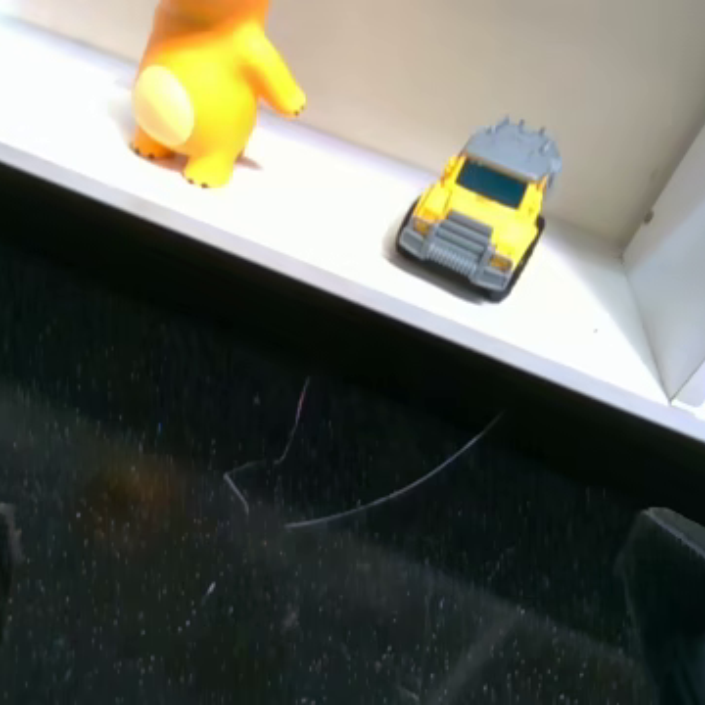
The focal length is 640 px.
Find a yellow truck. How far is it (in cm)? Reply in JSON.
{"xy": [472, 228], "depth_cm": 29.1}
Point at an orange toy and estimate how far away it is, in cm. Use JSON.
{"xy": [214, 67], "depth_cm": 30.4}
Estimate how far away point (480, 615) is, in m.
0.28
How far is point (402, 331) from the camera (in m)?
0.45
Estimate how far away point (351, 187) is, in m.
0.39
